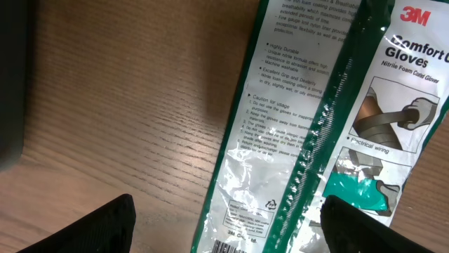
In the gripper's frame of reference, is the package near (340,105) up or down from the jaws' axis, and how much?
0.022m up.
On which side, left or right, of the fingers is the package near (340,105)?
Right.
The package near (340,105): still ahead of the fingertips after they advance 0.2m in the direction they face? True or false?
false
